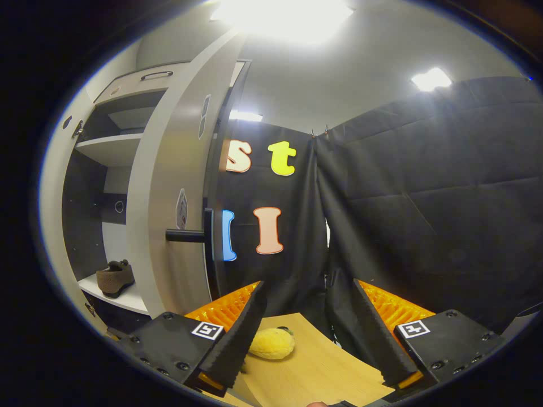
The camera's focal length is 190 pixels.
Between pixel column 397, row 168 and pixel column 423, row 206, the object deeper in the scene is pixel column 397, row 168.
Seen from the camera, pixel column 392, row 194 lies at a depth of 26.6 in.
In this image, the depth of pixel column 416, row 252 is roughly 21.0 in.
The estimated distance from pixel column 392, row 194 to pixel column 423, row 206 is 6.7 in.
